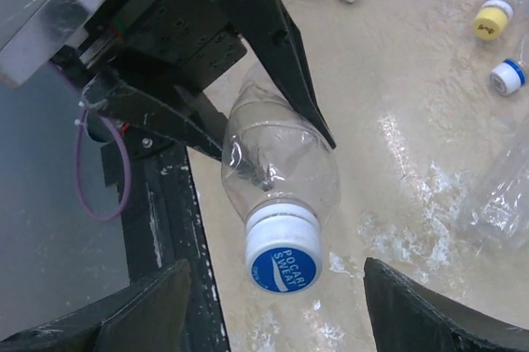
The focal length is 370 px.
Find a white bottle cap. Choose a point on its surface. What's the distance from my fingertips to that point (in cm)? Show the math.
Where the fingertips would meet: pixel (275, 267), depth ~ 14.9 cm
White bottle cap: pixel (507, 77), depth ~ 34.5 cm
Forward = object depth - fingertip depth = 34.5 - 14.9 = 19.6 cm
Right of the fingertips ~ 21.9 cm
Down from the fingertips ~ -15.7 cm
Distance = sqrt(forward**2 + right**2 + down**2) = sqrt(19.6**2 + 21.9**2 + (-15.7)**2) = 33.3 cm
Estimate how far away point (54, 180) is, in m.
0.539
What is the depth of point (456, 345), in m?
0.071
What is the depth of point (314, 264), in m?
0.133
